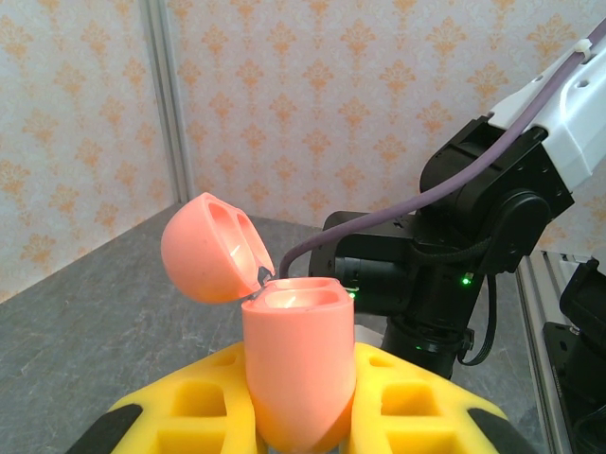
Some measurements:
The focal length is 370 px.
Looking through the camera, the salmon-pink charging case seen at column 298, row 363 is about 0.06 m away.
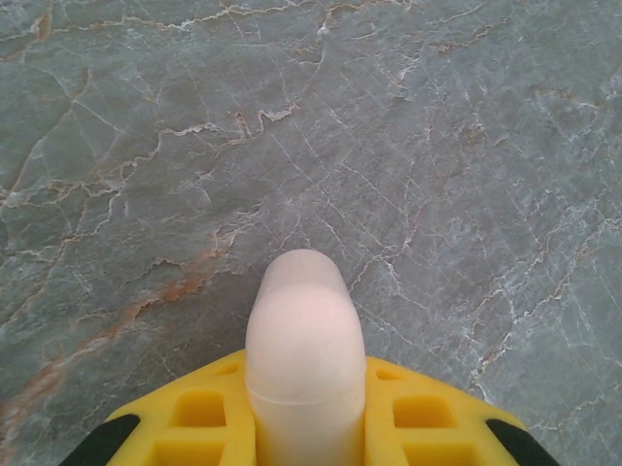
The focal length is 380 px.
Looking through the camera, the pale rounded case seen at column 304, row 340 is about 0.06 m away.
